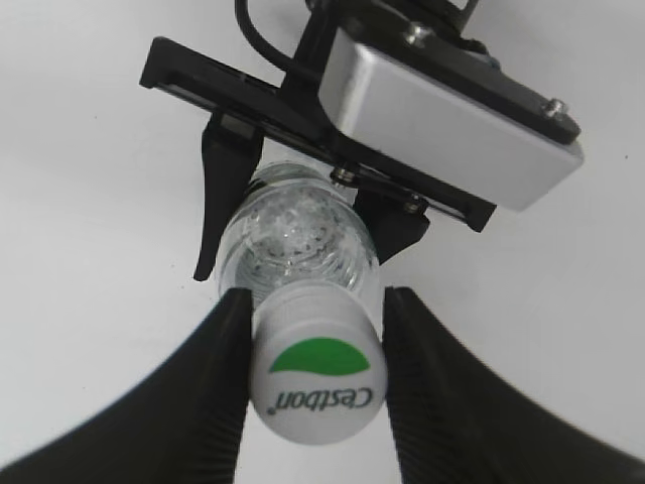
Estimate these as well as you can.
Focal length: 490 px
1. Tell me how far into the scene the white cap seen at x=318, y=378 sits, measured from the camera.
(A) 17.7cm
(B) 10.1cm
B
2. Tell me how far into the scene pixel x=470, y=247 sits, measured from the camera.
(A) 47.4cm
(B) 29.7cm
B
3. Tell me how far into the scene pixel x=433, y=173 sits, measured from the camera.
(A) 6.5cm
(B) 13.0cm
B
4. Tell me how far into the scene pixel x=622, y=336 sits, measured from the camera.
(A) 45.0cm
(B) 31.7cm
B
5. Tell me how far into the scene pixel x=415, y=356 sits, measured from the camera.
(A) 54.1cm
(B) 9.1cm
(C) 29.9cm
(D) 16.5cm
B
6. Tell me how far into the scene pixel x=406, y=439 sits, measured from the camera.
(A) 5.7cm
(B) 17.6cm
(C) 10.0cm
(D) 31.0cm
C
